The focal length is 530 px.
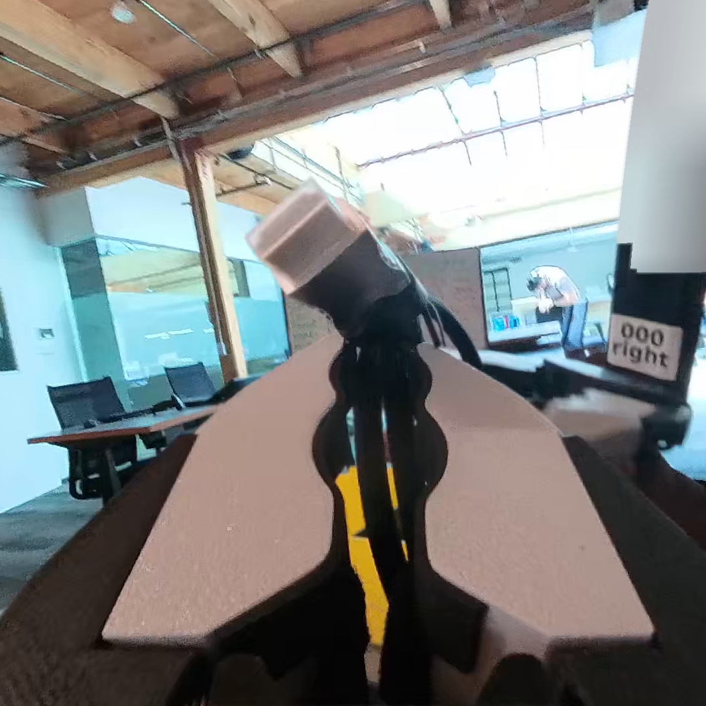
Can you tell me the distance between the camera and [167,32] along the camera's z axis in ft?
14.108

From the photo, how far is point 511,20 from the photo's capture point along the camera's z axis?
4031 mm

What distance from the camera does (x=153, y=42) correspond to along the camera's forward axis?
14.422ft

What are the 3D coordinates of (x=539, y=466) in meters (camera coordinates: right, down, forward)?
(0.031, 0.019, 0.084)

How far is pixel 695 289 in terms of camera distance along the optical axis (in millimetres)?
258

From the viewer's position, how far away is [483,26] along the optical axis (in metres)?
4.052

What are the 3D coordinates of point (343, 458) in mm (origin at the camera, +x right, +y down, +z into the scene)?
(-1, 22, 105)

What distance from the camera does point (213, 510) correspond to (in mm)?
80

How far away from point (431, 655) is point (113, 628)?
75 mm

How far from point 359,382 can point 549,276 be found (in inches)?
199.36

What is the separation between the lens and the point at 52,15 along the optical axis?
12.670 ft

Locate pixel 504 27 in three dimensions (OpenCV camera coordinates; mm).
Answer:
(1136, -2345, 4000)

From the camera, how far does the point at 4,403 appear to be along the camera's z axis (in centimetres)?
497.0

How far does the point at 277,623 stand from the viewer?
0.212 feet
